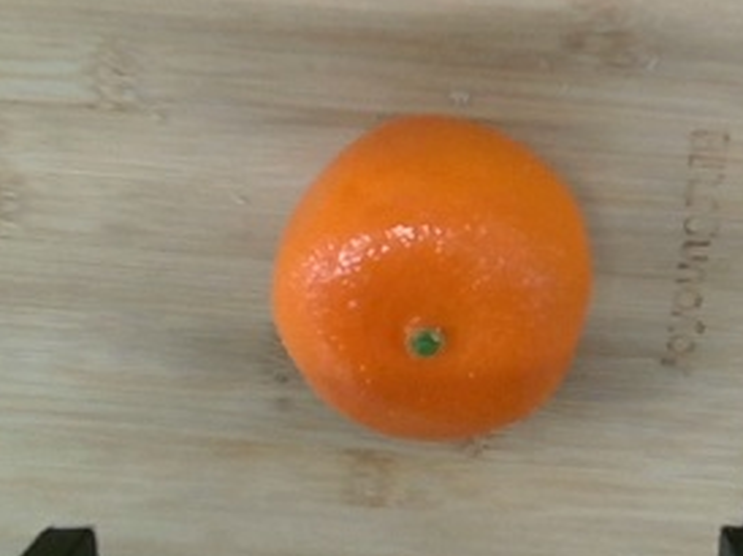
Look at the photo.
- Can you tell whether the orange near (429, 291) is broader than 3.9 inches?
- No
